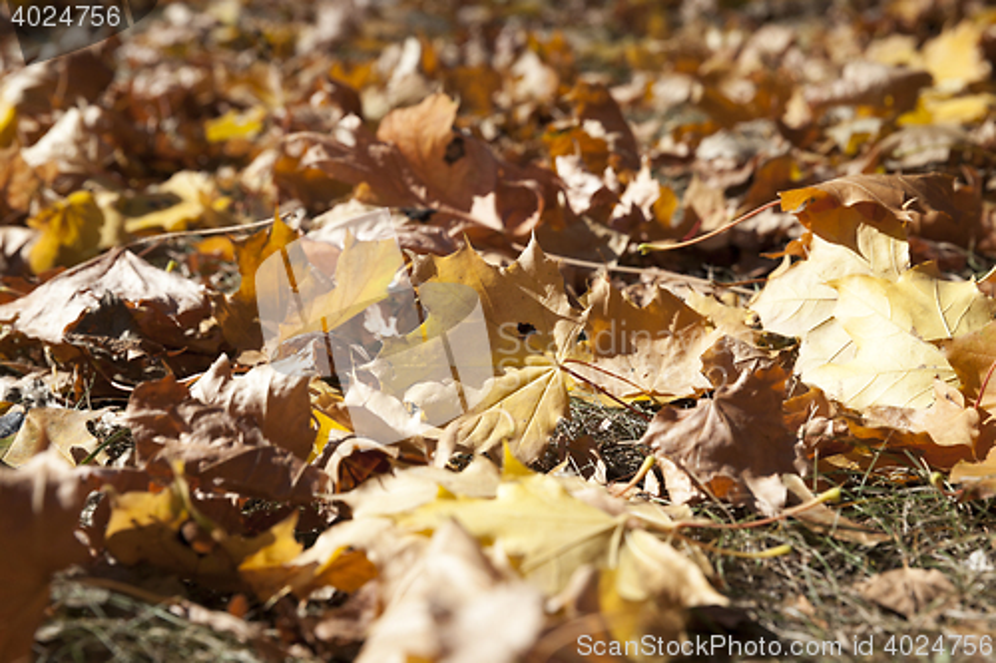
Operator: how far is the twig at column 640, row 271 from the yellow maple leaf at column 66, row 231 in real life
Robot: 0.309 meters
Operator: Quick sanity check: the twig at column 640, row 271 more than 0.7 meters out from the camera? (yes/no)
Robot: no
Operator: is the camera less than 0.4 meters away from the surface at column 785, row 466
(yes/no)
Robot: yes
